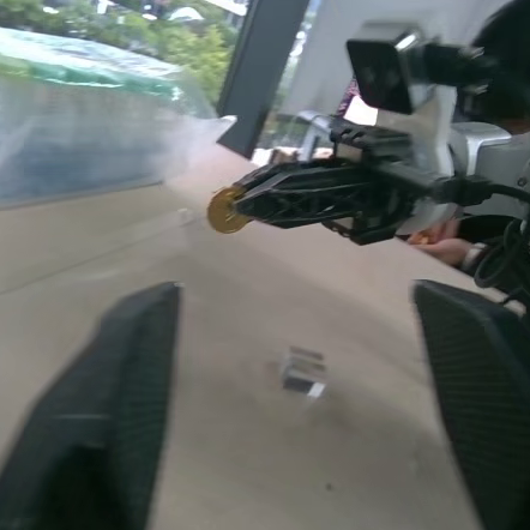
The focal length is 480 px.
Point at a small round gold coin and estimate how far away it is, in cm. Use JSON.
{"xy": [226, 210], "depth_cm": 27.2}
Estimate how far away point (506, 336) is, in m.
0.07
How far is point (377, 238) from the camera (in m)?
0.28
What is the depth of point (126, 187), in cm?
52.4
